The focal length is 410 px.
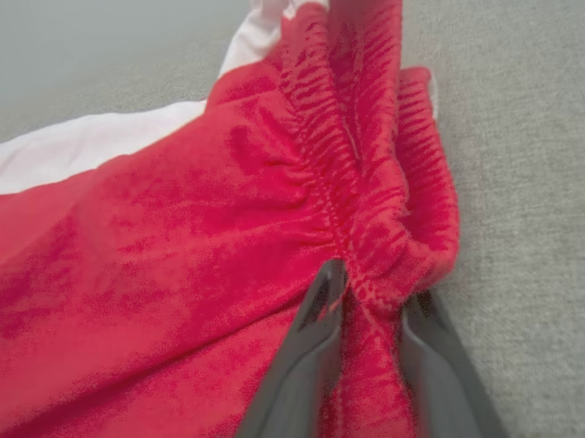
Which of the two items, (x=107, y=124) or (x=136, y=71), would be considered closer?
(x=107, y=124)

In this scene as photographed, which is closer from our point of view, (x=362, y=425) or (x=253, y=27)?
(x=362, y=425)

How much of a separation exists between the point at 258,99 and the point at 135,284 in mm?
61

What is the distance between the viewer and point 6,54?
733 millimetres

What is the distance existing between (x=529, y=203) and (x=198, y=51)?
23.8 centimetres

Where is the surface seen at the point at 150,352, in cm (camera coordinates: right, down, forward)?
(-3.4, 3.2, 10.4)

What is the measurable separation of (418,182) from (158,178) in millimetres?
74

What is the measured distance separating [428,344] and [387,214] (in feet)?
0.091

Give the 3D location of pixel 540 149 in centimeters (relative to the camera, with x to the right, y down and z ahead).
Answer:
(6.6, -1.9, 10.1)

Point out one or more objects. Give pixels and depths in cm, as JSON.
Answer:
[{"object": "gathered waistband", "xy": [366, 152], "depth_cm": 10.3}]

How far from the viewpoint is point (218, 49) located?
0.259m

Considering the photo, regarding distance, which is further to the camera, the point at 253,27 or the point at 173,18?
the point at 173,18

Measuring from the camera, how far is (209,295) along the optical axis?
10.6 centimetres

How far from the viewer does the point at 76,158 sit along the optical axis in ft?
0.584

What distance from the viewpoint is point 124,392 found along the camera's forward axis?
10.5cm

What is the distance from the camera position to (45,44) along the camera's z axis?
70.2 centimetres

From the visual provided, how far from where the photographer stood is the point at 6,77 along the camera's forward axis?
772mm

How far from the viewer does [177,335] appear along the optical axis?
0.342 ft
